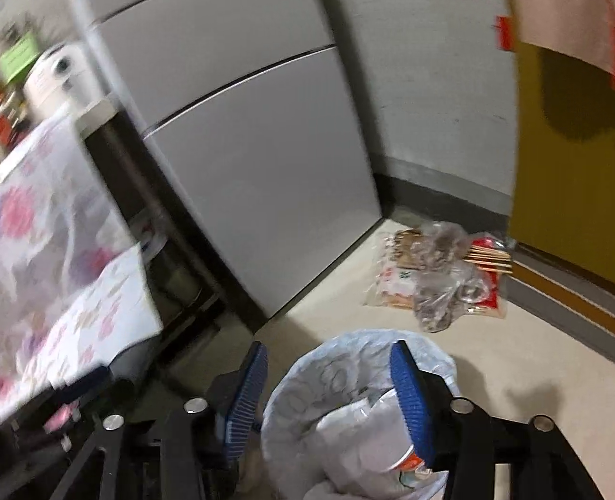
Question: Which is farther away in this picture, the spot at (555, 252) or the spot at (334, 263)?
Answer: the spot at (334, 263)

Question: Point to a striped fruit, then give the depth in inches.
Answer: can't see any striped fruit

Question: Is the spot at (139, 367) set back farther from the camera than the trash bin at (352, 437)?
Answer: no

Question: Which of the spot at (169, 432) and the spot at (431, 51) is the camera farther from?
Answer: the spot at (431, 51)

